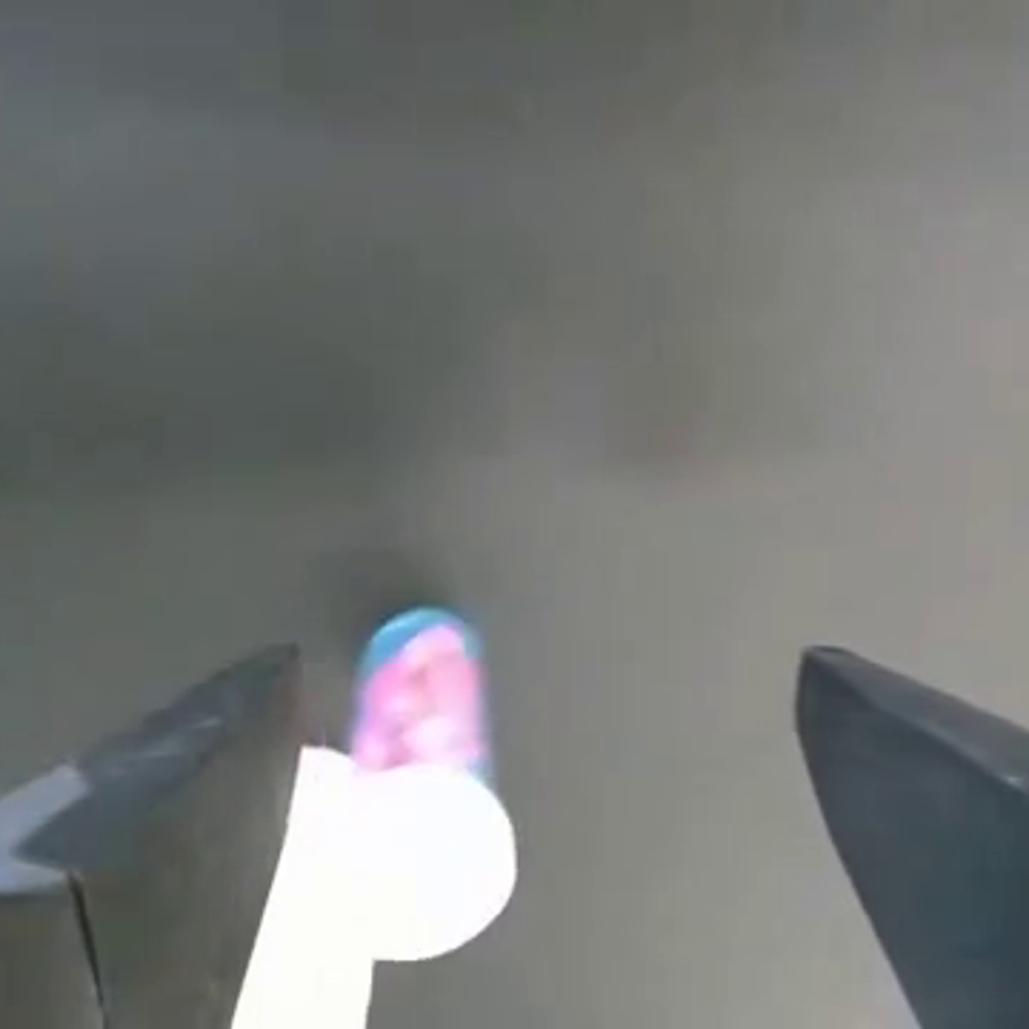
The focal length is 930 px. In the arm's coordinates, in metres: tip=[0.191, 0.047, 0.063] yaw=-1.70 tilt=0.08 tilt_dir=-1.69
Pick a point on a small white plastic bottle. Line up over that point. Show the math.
Small white plastic bottle: at (384, 858)
Going straight down, the gripper lands at: (494, 492)
Gap right in the picture ≈ -0.022 m
Gap up in the picture ≈ -0.033 m
Picture right, in the arm's axes = (cos(yaw), sin(yaw)) = (cos(-1.70), sin(-1.70)) = (-0.129, -0.992)
Picture up, in the arm's axes = (-sin(yaw), cos(yaw)) = (0.992, -0.129)
Move = gap right × picture right + gap up × picture up = -0.022 × (-0.129, -0.992) + (-0.033) × (0.992, -0.129) = (-0.030, 0.026) m
Goal = tip + move = (0.191, 0.047) + (-0.030, 0.026) = (0.161, 0.073) m
Length of the move = √((-0.030)² + 0.026²) = 0.040 m
Lined up to begin with (within 0.02 m)? 0.040 ≥ 0.02, so no
